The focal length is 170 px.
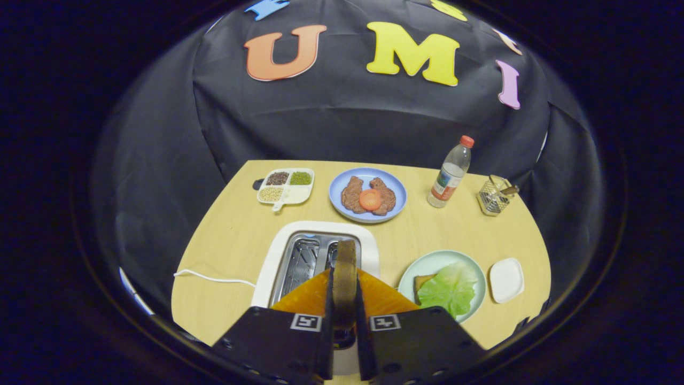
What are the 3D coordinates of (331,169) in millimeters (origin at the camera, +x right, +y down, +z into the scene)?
(-53, -96, 556)

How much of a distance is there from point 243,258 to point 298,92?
0.620 meters

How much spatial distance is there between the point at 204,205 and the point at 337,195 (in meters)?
0.723

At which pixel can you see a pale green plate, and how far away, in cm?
(427, 263), 29.7 cm

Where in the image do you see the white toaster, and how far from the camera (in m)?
[278,256], 0.158 m

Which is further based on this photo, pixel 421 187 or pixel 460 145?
pixel 421 187

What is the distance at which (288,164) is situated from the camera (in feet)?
1.904

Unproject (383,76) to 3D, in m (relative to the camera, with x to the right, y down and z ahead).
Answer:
(0.130, -0.484, 0.453)

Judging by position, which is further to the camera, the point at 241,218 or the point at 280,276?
the point at 241,218

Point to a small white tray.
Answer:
[506,279]

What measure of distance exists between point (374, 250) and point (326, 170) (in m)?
0.423

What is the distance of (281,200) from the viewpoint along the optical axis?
0.420 metres

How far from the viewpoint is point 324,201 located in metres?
0.449

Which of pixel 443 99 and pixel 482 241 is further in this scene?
pixel 443 99

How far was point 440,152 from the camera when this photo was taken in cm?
65.8

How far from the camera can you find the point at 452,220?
40.7 centimetres

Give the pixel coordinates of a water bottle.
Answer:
[450, 174]

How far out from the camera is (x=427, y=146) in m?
0.645

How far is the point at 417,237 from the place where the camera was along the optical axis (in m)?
0.369

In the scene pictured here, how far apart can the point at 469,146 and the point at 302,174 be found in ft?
1.529

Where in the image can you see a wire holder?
[494, 197]

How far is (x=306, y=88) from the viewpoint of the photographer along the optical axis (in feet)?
1.607

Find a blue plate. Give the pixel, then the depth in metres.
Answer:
[342,184], 0.475 metres
